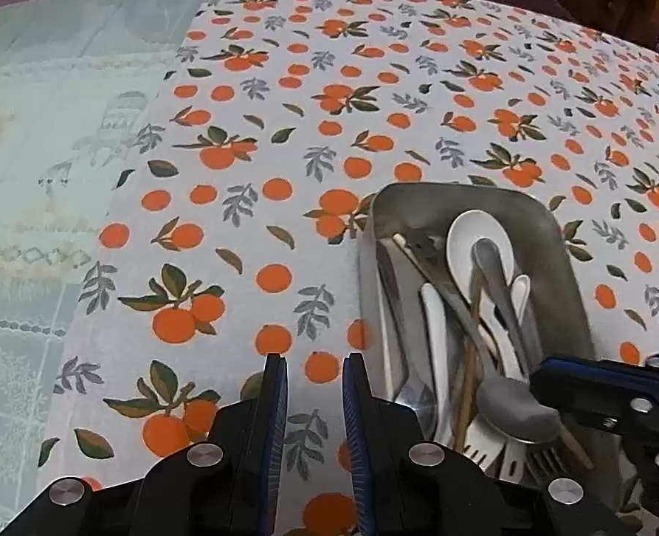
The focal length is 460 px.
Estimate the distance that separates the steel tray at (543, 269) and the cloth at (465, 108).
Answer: 19.9 centimeters.
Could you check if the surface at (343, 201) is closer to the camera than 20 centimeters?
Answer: Nope.
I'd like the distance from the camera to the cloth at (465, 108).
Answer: 40.0 centimeters.
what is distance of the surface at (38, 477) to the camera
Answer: 19.6 centimeters.
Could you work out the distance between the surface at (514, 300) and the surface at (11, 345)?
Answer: 33.6 centimeters.
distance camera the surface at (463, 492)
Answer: 7.1 centimeters.
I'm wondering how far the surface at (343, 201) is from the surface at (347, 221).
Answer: 1.7 centimeters.
